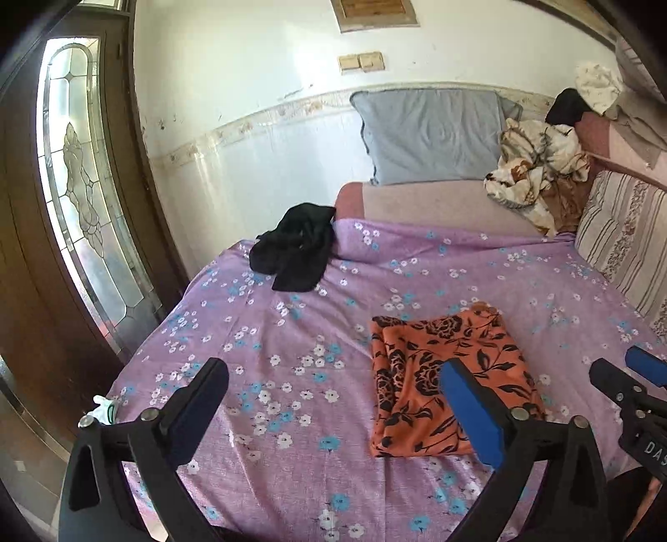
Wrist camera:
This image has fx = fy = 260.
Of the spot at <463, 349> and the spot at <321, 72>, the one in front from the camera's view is the spot at <463, 349>.
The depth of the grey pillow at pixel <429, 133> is 0.72 m.
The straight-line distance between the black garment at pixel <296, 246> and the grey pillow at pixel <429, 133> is 0.60 m.
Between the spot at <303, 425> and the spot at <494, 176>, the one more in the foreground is the spot at <303, 425>.
